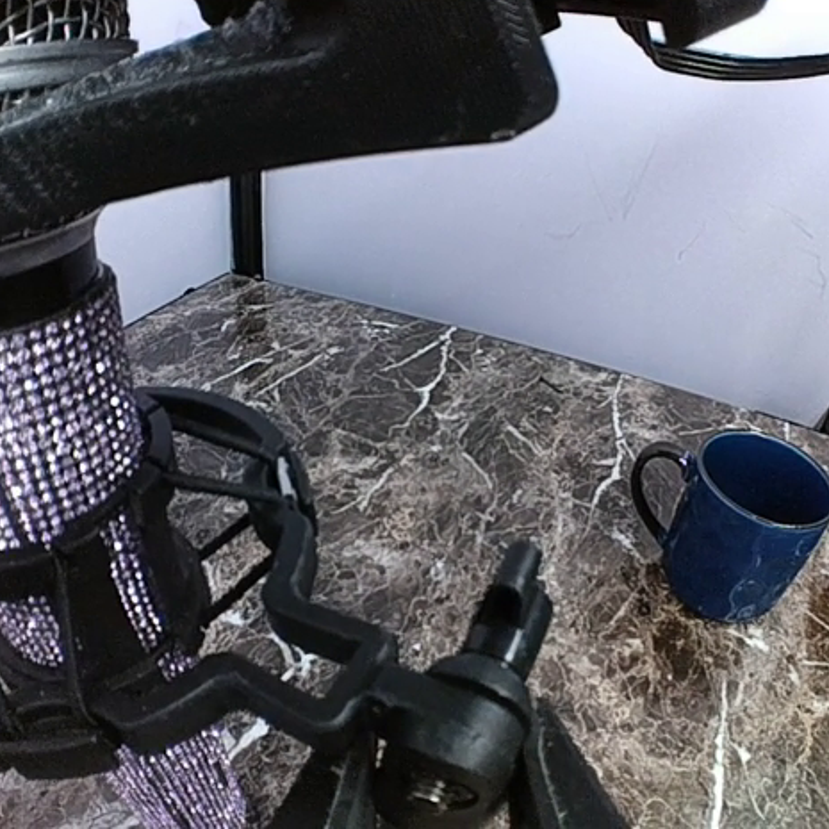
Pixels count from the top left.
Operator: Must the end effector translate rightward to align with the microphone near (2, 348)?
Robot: no
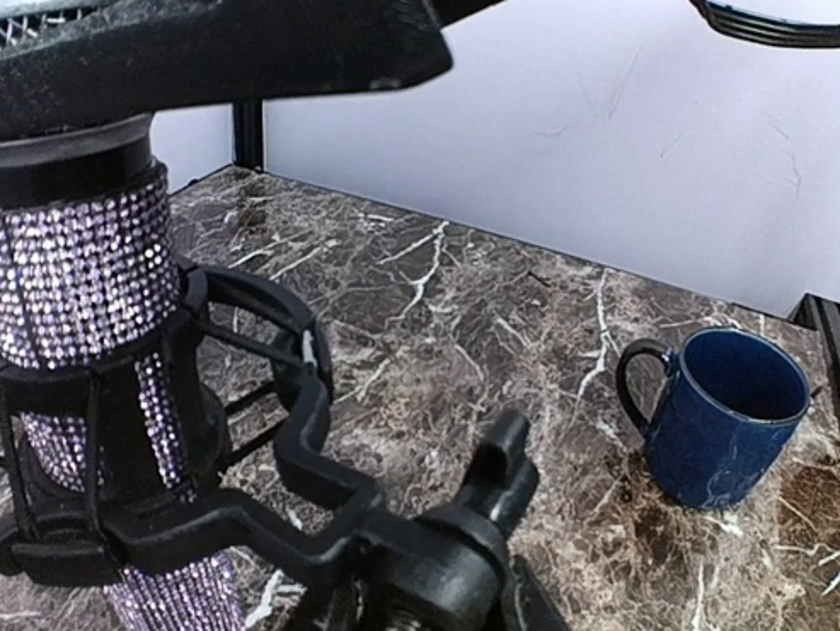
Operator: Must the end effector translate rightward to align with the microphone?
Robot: no
